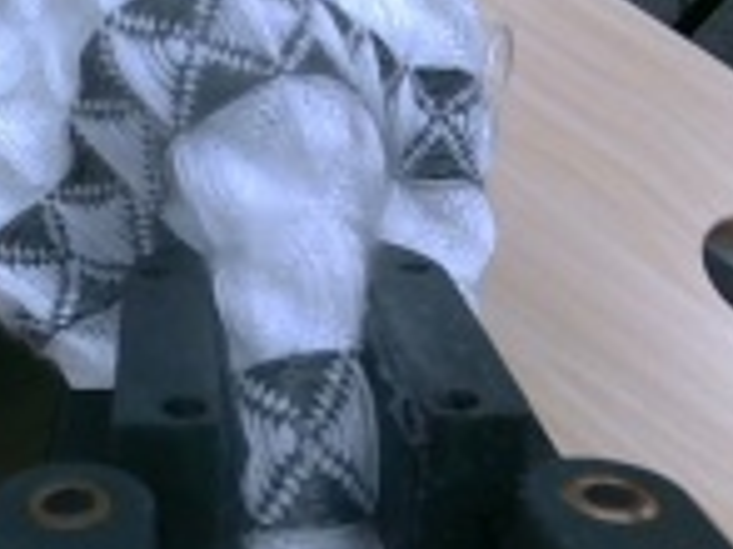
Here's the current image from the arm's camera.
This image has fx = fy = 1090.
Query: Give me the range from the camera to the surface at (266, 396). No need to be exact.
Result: 9cm, roughly.
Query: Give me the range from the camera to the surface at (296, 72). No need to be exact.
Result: 9cm, roughly.
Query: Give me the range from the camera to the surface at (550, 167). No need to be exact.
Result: 42cm, roughly.
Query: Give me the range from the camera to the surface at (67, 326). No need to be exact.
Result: 9cm, roughly.
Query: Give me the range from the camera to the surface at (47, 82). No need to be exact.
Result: 9cm, roughly.
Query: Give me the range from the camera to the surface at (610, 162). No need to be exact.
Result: 42cm, roughly.
